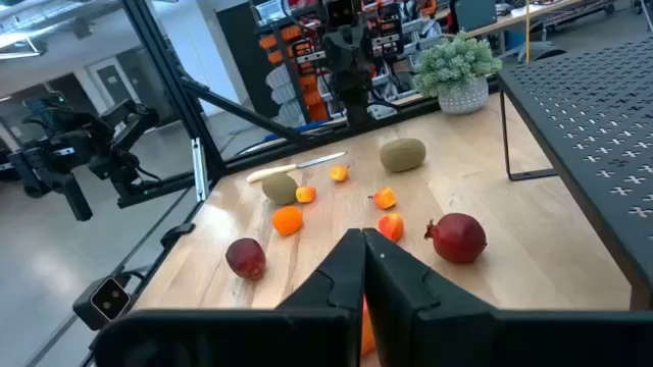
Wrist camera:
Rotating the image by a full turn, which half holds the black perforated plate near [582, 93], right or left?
Right.
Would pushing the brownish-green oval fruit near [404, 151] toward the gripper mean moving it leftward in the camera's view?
Yes.
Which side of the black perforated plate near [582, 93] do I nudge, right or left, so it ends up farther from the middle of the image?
Left.
